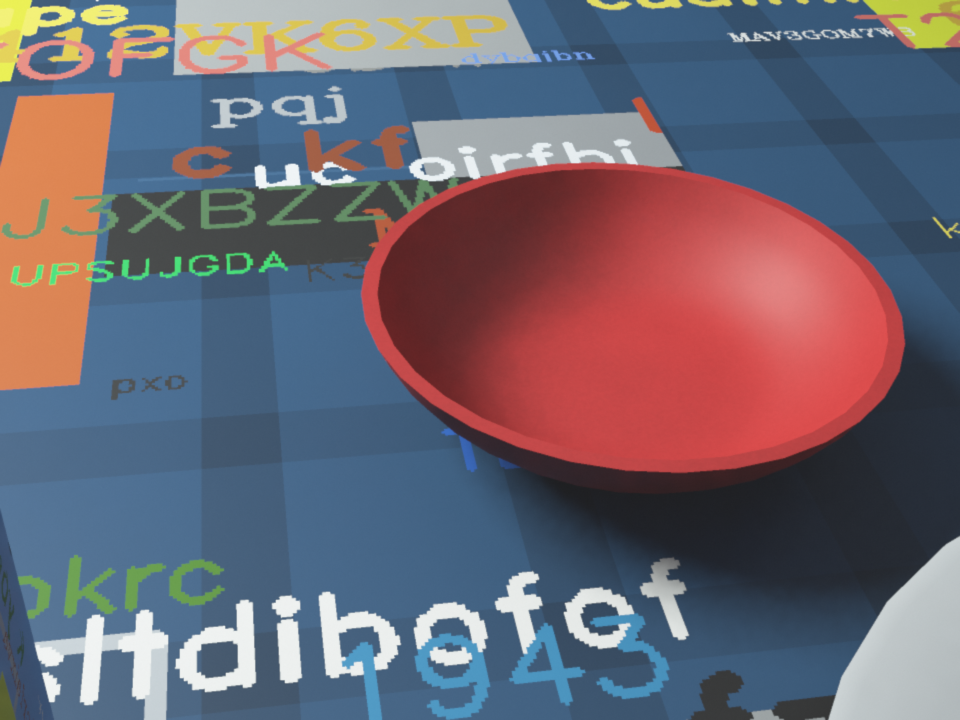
Question: Depth-wise, the spot at pixel 461,127 or the bowl seen at 631,325: which comes first?
Answer: the bowl seen at 631,325

Question: Which is nearer to the camera, would you say: the spot at pixel 182,584 or the spot at pixel 327,373?
Answer: the spot at pixel 182,584

Question: Straight-line distance, the bowl seen at 631,325 to the spot at pixel 382,597?
Answer: ~3.5 inches

Question: Please tell me the depth of the spot at pixel 817,203 as seen from the camera.
Answer: ~12.7 inches

Question: Find the real distance, not the image one, between the spot at pixel 761,385 and the spot at pixel 817,203.
Answer: ~3.4 inches

Question: What distance is the spot at pixel 853,441 from the camera at?
Answer: ~9.9 inches

Question: What's the range from the camera to the spot at pixel 761,385?
Answer: ~10.1 inches

Question: If you stretched a string from the spot at pixel 327,373 straight to the spot at pixel 461,127, how long would it be?
Answer: ~4.4 inches

